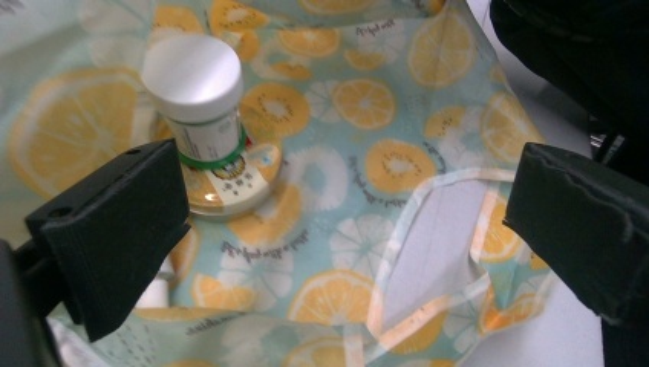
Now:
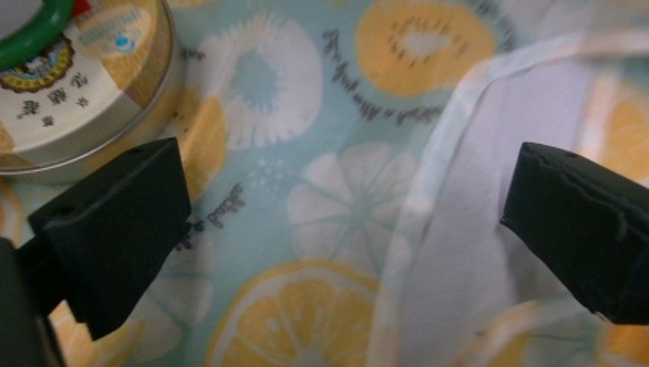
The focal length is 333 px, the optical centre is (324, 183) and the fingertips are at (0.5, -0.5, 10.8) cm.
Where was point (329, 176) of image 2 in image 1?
[350, 229]
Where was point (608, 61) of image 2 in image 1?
[492, 182]
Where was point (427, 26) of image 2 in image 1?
[401, 157]
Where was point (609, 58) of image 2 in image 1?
[493, 181]
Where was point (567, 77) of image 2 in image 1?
[472, 189]
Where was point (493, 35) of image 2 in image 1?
[435, 165]
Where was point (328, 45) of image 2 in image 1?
[351, 163]
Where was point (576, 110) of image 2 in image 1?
[477, 206]
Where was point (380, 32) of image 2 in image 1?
[378, 159]
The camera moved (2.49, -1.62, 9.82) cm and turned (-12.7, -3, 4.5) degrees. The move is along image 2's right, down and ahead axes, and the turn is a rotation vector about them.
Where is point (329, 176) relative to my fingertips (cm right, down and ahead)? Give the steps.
In image 1: (350, 229)
Lens distortion: small
With the camera's turn undone = (350, 229) rotated by (12.7, 3, -4.5) degrees = (368, 152)
Disparity in x = 368 - 329 = 39 px
Pixels from centre = 368 - 324 = 44 px
Depth = (focal length · move right - pixels from centre · move ahead) / disparity = (333 · 2.49 - 44 · 9.82) / 39 = (829.17 - 432.08) / 39 = 397.09 / 39 = 10.2 cm
Right of the camera = (x - centre x) · depth / focal length = (329 - 324) · 10.2 / 333 = 0.2 cm
Down from the camera = (y - centre y) · depth / focal length = (176 - 183) · 10.2 / 333 = -0.2 cm
From the fingertips = (right, down, depth) - fingertips = (0.2, -0.2, 10.2) - (0.5, -0.5, 10.8) = (-0.3, 0.3, -0.6) cm
If I closed now, would that point be between the fingertips? yes
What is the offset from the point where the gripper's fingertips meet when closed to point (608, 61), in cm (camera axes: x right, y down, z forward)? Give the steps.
In image 1: (492, 182)
Lens distortion: small
With the camera's turn undone = (492, 182) rotated by (12.7, 3, -4.5) degrees = (517, 91)
Disparity in x = 517 - 608 = -91 px
Pixels from centre = 517 - 324 = 193 px
Depth = (focal length · move right - pixels from centre · move ahead) / disparity = (333 · 2.49 - 193 · 9.82) / (-91) = (829.17 - 1895.26) / (-91) = -1066.09 / (-91) = 11.7 cm
Right of the camera ≈ 10.1 cm
Down from the camera ≈ -4.4 cm
From the fingertips = (right, down, depth) - fingertips = (10.1, -4.4, 11.7) - (0.5, -0.5, 10.8) = (9.6, -3.9, 0.9) cm
If I closed now, would that point be between the fingertips? no
